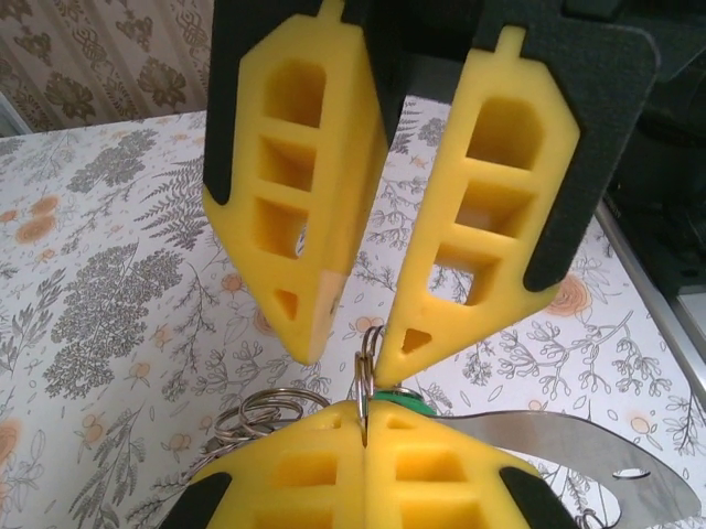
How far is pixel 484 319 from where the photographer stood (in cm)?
7.4

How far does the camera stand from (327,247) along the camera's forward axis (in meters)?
0.078

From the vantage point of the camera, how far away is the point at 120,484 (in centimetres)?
25.3

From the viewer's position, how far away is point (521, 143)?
0.236 feet

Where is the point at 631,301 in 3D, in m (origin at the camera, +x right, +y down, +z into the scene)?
(0.187, 0.025, 0.290)

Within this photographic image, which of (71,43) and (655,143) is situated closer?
(655,143)

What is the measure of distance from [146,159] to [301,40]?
0.506 meters

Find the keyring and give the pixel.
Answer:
(363, 381)

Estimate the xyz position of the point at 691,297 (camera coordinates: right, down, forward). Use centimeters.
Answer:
(22.6, 2.2, 28.8)

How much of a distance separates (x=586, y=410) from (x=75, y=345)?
1.182ft

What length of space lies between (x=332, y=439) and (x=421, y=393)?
203 millimetres

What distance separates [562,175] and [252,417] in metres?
0.251

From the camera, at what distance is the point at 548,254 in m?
0.069

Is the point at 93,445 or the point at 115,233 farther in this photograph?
the point at 115,233

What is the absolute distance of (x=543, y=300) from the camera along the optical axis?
7.2cm

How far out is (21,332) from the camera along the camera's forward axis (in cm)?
34.6

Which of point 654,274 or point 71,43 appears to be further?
point 71,43

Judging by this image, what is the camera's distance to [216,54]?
7.2 centimetres

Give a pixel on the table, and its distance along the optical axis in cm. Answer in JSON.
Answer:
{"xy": [110, 276], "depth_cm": 37.7}

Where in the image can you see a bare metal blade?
(563,452)
